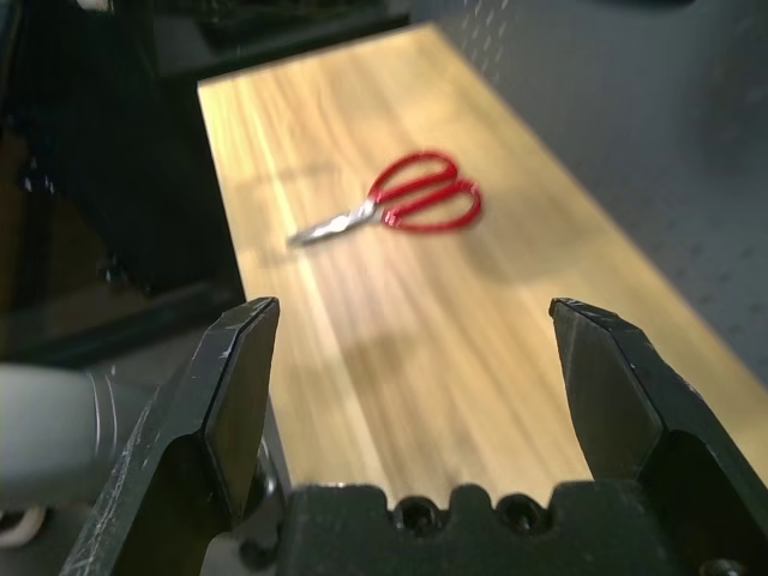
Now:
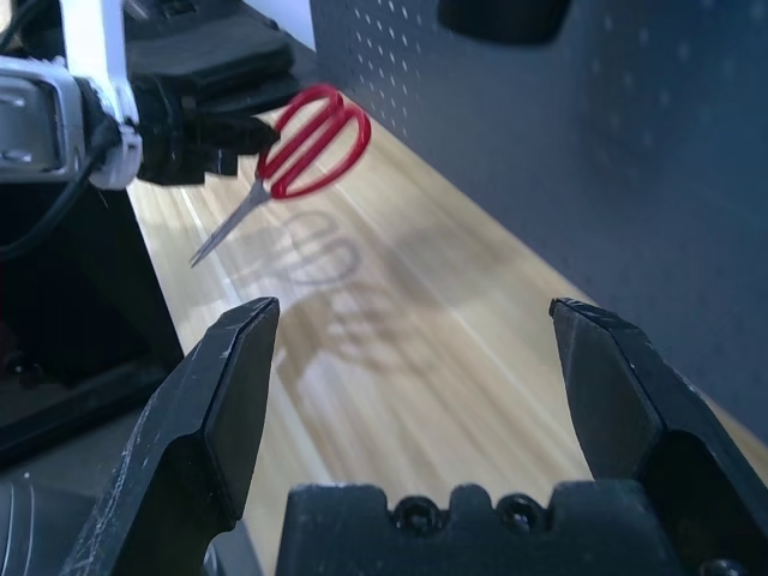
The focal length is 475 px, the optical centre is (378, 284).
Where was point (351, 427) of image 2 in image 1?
[400, 398]
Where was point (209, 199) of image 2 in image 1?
[284, 140]
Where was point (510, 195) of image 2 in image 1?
[605, 165]
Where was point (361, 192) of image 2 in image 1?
[440, 143]
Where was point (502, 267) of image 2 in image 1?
[582, 244]
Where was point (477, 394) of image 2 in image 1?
[534, 381]
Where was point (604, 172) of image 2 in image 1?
[724, 156]
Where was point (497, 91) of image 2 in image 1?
[609, 45]
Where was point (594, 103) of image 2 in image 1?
[730, 72]
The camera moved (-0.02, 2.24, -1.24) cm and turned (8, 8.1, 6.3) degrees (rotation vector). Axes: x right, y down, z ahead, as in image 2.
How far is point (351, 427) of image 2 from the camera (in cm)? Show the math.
In image 1: (400, 398)
Lens distortion: small
With the camera's turn undone = (400, 398) rotated by (-8, -8.1, -6.3) degrees = (349, 472)
Shift in y = 472 - 427 = 45 px
Pixels from centre = 472 - 284 = 188 px
Depth = (focal length * move down - pixels from centre * move ahead) / shift = (475 * 2.24 - 188 * (-1.24)) / 45 = (1064 - (-233.12)) / 45 = 1297.12 / 45 = 28.8 cm
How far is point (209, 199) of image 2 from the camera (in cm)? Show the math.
In image 1: (284, 140)
Lens distortion: small
With the camera's turn undone = (284, 140) rotated by (-8, -8.1, -6.3) degrees = (204, 220)
Shift in y = 220 - 199 = 21 px
Pixels from centre = 220 - 284 = -64 px
Depth = (focal length * move down - pixels from centre * move ahead) / shift = (475 * 2.24 - (-64) * (-1.24)) / 21 = (1064 - 79.36) / 21 = 984.64 / 21 = 46.9 cm
